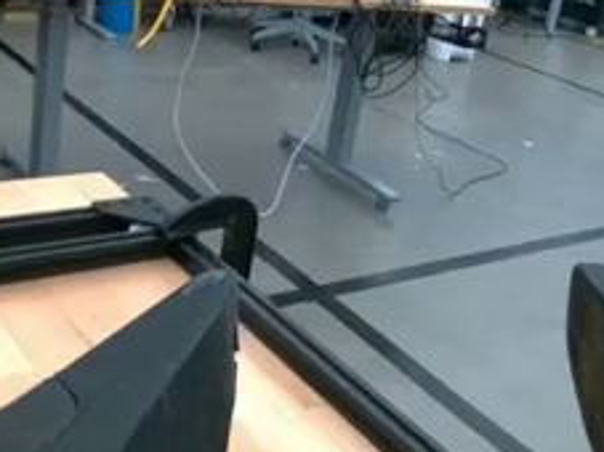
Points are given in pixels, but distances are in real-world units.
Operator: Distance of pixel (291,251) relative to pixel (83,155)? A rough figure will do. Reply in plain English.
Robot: Close to 3 feet.
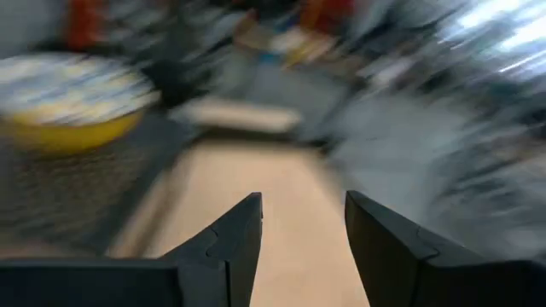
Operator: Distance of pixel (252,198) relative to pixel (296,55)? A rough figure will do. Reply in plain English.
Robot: Close to 8 feet.
